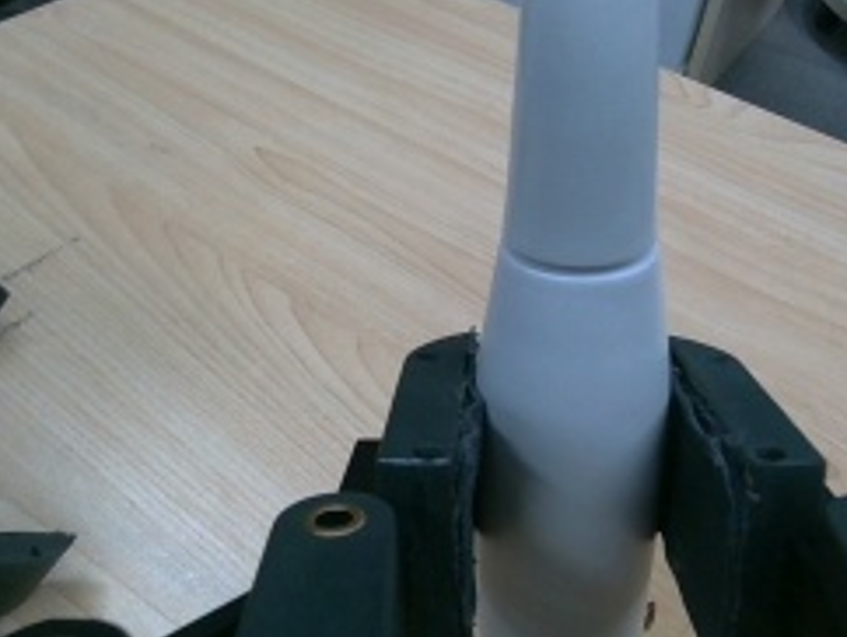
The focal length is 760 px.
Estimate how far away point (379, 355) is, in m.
0.255
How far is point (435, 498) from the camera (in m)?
0.074
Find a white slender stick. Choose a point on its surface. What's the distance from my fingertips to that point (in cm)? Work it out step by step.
Where the fingertips would meet: pixel (559, 393), depth ≈ 11.2 cm
White slender stick: pixel (575, 369), depth ≈ 8.3 cm
Ahead = object depth − fingertip depth = 8.3 − 11.2 = -2.9 cm
Right of the fingertips ≈ -0.1 cm
Down from the fingertips ≈ -0.4 cm
Distance = √(ahead² + right² + down²) = √((-2.9)² + (-0.1)² + (-0.4)²) = 2.9 cm
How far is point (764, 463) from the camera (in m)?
0.072
